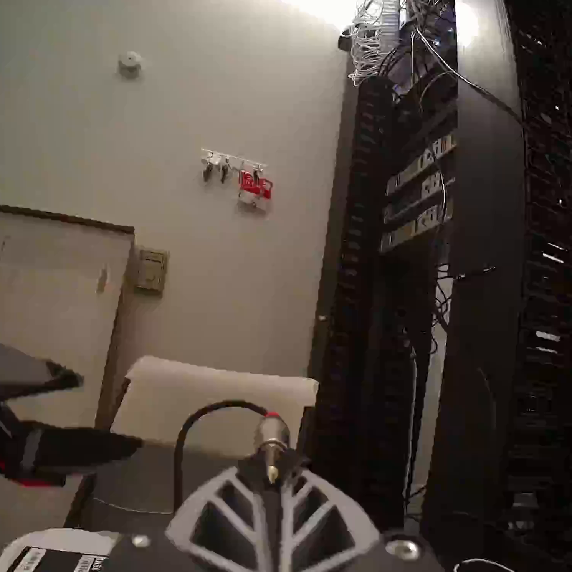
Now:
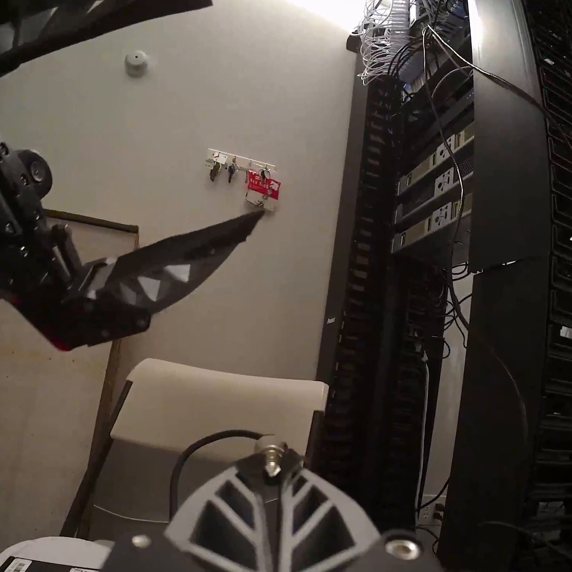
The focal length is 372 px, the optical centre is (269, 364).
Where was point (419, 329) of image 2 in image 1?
[407, 326]
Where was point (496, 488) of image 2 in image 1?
[470, 480]
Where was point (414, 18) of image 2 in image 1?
[403, 21]
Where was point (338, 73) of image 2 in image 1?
[329, 72]
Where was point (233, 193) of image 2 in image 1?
[226, 193]
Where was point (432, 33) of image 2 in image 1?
[421, 36]
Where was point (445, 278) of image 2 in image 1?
[433, 275]
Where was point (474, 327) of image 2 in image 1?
[452, 330]
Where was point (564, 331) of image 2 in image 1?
[538, 335]
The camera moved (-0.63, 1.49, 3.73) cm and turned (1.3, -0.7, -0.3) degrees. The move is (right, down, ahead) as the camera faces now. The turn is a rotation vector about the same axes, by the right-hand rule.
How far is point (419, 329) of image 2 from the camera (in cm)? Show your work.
Same point in image 1: (407, 326)
Lens distortion: small
With the camera's turn undone = (407, 326) rotated by (-1.3, 0.7, 0.3) degrees = (412, 335)
Disparity in x = 412 - 419 = -7 px, too small to triangulate
Depth ~ 113.7 cm
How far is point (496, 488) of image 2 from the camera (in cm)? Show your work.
Same point in image 1: (470, 480)
Lens distortion: too large to triangulate
Depth ~ 45.0 cm
